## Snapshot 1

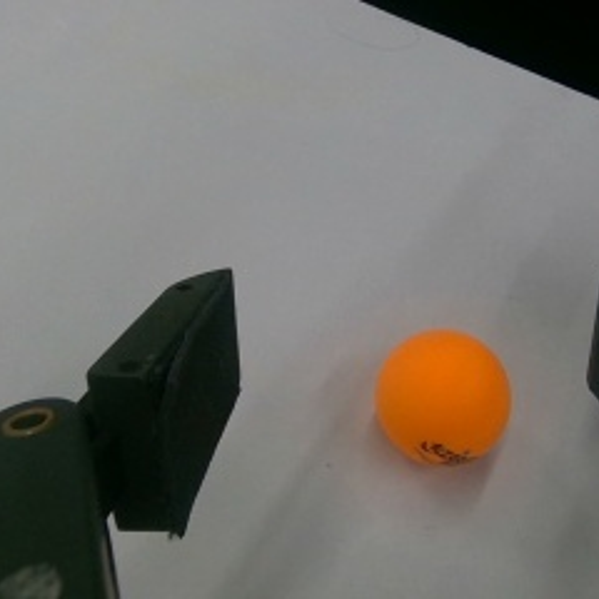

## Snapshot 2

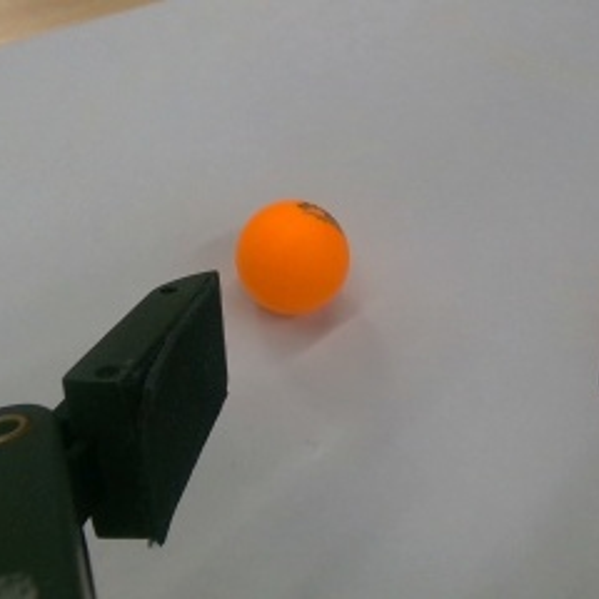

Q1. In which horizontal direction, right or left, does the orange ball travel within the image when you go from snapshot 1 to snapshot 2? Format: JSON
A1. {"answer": "left"}

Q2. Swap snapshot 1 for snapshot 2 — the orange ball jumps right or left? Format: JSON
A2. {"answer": "left"}

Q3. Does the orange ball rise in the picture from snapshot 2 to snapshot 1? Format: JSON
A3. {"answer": "no"}

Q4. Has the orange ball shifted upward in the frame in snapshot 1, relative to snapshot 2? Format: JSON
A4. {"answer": "no"}

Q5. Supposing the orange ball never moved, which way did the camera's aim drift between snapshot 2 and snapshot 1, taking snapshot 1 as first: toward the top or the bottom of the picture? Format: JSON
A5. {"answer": "the bottom"}

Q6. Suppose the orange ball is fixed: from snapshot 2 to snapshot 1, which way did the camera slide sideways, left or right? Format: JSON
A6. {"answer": "left"}

